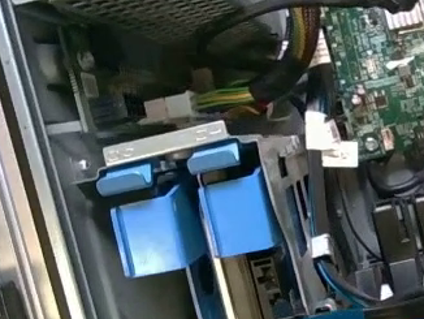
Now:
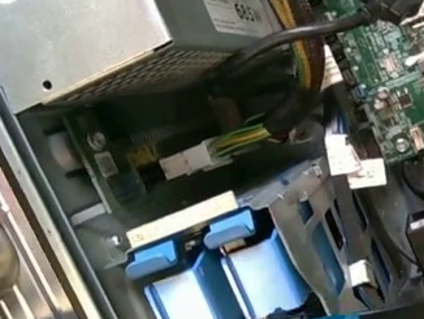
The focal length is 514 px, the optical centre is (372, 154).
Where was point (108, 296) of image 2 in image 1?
[69, 214]
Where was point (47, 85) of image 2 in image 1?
out of view
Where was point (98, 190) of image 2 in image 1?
[78, 106]
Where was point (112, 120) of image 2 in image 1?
[105, 45]
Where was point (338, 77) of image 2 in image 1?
[327, 59]
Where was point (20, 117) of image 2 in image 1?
[17, 11]
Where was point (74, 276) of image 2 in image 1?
[43, 179]
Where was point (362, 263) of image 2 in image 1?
[324, 237]
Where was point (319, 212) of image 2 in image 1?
[292, 177]
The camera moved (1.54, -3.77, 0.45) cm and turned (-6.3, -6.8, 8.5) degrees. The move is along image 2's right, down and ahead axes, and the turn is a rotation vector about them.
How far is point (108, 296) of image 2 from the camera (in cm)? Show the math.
Same point in image 1: (69, 214)
Lens distortion: small
With the camera's turn undone = (69, 214) rotated by (6.3, 6.8, -8.5) degrees = (156, 192)
Parallax in y = 192 - 296 = -104 px
Pixels from centre = 192 - 154 = 38 px
Depth = (focal length * move down - pixels from centre * move ahead) / parallax = (514 * (-3.77) - 38 * 0.45) / (-104) = (-1937.78 - 17.1) / (-104) = -1954.88 / (-104) = 18.8 cm
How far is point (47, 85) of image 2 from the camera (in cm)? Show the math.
Same point in image 1: out of view, so can't triangulate
Depth ~ 16.8 cm
